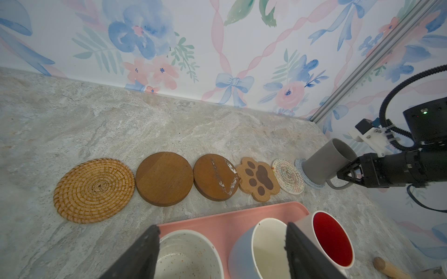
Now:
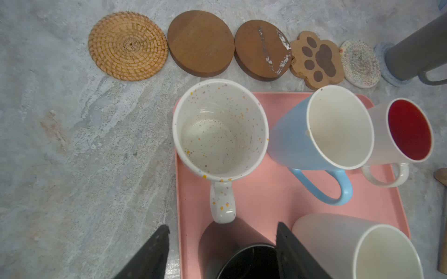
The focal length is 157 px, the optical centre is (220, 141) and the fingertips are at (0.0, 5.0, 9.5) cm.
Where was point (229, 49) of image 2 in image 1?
[189, 179]
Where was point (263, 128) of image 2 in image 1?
[219, 270]
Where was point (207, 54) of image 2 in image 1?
[170, 186]
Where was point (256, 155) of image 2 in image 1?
out of view
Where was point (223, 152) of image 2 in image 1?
out of view
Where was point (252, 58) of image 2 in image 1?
[208, 184]
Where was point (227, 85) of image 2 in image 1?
[185, 234]
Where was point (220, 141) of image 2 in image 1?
[182, 276]
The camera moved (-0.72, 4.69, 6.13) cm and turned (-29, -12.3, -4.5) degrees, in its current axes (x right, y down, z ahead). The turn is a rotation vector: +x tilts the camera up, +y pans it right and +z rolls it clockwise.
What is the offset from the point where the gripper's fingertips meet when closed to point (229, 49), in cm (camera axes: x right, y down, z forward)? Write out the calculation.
Same point in image 1: (189, 179)
Lens distortion: small, but non-square pixels can throw off triangulation
Estimated depth ≈ 25.9 cm
Right of the camera ≈ 1.5 cm
Down from the camera ≈ -14.3 cm
Offset = (right, down, depth) - fingertips = (1.5, -14.3, 25.9) - (0.0, 5.0, 9.5) = (1.5, -19.3, 16.4) cm
Is that point where the fingertips would close? no
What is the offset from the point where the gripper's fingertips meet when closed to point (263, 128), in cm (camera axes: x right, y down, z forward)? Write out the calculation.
Same point in image 1: (219, 270)
Lens distortion: small, but non-square pixels can throw off triangulation
Estimated depth ≈ 14.9 cm
Right of the camera = (x - centre x) * depth / focal length = (263 - 220) * 14.9 / 157 = 4.1 cm
Down from the camera = (y - centre y) * depth / focal length = (128 - 141) * 14.9 / 157 = -1.2 cm
Offset = (right, down, depth) - fingertips = (4.1, -1.2, 14.9) - (0.0, 5.0, 9.5) = (4.1, -6.2, 5.4) cm
Is that point where the fingertips would close? no
